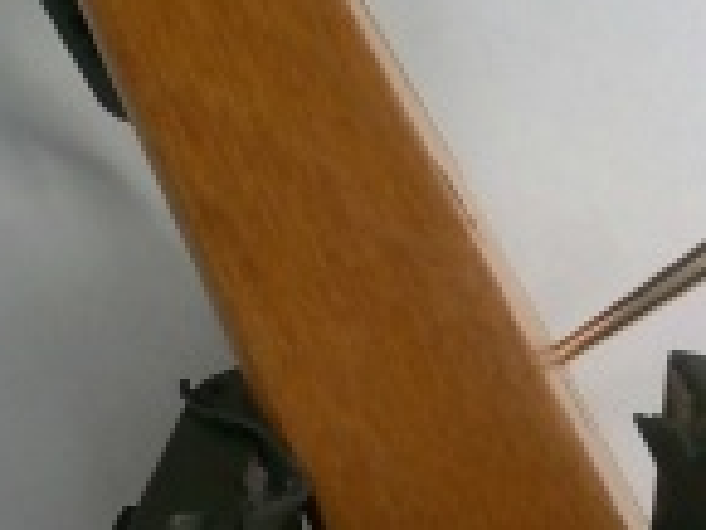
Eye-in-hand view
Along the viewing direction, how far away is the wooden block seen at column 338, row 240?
8.9 cm.
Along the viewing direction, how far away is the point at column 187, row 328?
22.6 cm.
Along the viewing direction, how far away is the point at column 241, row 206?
9.0 cm.
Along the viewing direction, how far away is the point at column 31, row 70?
24.5 cm.
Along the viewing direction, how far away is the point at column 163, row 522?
7.3 cm.
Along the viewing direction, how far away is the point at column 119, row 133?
24.6 cm.
